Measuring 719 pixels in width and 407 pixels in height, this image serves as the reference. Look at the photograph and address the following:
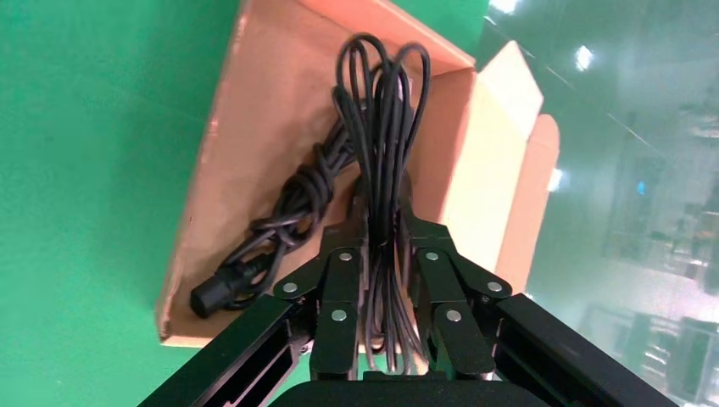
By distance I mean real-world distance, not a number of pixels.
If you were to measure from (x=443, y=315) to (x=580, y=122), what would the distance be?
0.528 m

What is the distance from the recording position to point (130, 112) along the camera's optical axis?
22.0 centimetres

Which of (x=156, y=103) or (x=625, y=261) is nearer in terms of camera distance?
(x=156, y=103)

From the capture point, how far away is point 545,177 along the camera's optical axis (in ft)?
1.501

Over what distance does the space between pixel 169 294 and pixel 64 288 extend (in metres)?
0.056

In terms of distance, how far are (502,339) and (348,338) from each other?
1.60 inches

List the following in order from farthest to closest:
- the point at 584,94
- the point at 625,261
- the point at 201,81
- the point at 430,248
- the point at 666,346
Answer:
the point at 666,346 > the point at 625,261 > the point at 584,94 > the point at 201,81 > the point at 430,248

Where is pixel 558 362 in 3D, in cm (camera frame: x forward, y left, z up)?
(7.7, -4.1, -3.3)

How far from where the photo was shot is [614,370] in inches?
2.90

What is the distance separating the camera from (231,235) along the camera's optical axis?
0.260m

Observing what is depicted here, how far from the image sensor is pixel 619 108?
570 millimetres

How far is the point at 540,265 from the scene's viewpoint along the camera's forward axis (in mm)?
496

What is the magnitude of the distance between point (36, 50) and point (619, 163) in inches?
27.98

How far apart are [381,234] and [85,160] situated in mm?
185

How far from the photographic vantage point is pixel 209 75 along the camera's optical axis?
0.795ft

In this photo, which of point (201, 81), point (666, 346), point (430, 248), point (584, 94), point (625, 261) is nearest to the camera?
point (430, 248)

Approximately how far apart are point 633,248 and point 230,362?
0.790 m

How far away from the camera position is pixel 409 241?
0.123m

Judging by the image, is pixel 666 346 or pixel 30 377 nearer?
pixel 30 377

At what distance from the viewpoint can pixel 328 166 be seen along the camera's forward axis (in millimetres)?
287

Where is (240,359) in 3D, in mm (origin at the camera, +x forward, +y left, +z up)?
(78, 26, -32)

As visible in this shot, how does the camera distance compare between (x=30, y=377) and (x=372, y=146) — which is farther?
(x=30, y=377)

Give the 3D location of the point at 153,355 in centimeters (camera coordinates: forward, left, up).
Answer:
(24.5, 14.0, -9.9)
